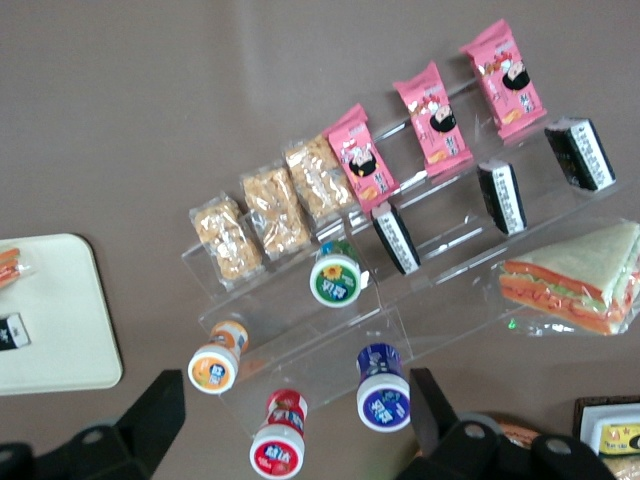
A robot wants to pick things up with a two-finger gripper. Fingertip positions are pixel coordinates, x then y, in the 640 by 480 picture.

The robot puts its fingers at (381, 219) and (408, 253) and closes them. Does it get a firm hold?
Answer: No

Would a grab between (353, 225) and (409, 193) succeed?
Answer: Yes

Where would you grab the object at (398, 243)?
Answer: [[375, 246], [415, 226]]

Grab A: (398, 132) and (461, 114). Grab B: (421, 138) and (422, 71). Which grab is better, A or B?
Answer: A

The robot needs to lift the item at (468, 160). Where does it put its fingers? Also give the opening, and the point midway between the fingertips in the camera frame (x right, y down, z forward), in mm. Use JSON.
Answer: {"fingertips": [[405, 140], [456, 115]], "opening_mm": 70, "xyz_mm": [135, -143, 489]}

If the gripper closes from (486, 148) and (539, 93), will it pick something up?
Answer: Yes

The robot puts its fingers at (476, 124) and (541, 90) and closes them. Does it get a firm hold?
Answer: Yes

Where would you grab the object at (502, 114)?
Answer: [[466, 107], [534, 72]]

